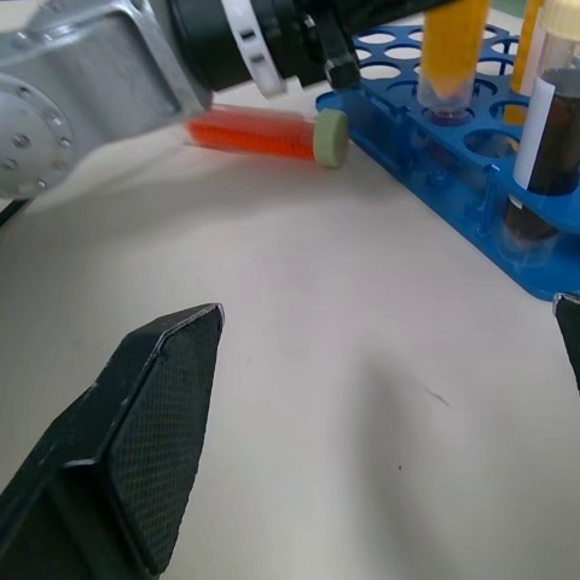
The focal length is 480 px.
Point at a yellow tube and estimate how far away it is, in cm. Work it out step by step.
Location: (453, 27)
Edge pixels: (422, 52), (477, 59)
Span in pixels = sqrt((477 - 422)**2 + (59 - 52)**2) = 55 px
Actual span ~ 2.8 cm
Depth = focal length * actual span / span in pixels = 480 * 2.8 / 55 = 24.4 cm
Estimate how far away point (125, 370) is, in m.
0.068
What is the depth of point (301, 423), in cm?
17.4
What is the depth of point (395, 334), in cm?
20.3
